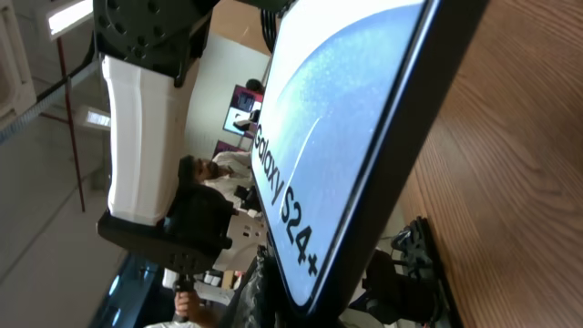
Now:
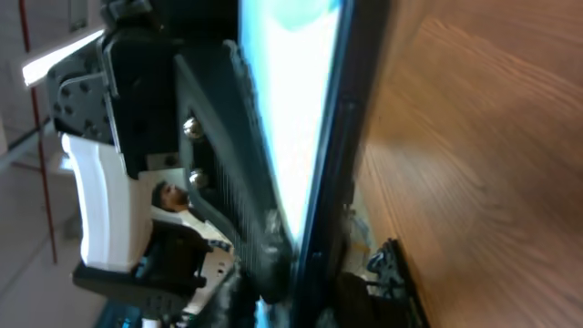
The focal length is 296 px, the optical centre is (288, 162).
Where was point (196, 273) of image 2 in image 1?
[221, 234]
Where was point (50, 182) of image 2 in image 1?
[77, 134]
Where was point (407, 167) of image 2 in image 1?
[446, 142]
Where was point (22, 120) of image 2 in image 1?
[49, 71]
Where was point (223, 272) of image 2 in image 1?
[249, 238]
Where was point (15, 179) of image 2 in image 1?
[45, 129]
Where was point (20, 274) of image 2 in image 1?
[52, 219]
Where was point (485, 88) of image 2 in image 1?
[556, 56]
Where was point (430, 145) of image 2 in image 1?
[476, 119]
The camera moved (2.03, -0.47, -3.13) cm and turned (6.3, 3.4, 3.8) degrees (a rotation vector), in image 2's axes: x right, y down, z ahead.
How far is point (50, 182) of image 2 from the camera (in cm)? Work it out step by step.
Match in image 1: (77, 134)
Lens distortion: small
With the camera's turn undone = (77, 134) rotated by (-6.3, -3.4, -3.8) degrees = (49, 181)
Parallax in x = 49 - 50 = -1 px, too small to triangulate
Depth: about 365.6 cm
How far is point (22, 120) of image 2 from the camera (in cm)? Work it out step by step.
Match in image 1: (49, 71)
Lens distortion: small
With the camera's turn undone = (49, 71) rotated by (-6.3, -3.4, -3.8) degrees = (20, 119)
Parallax in x = 20 - 22 = -2 px, too small to triangulate
Depth: about 298.0 cm
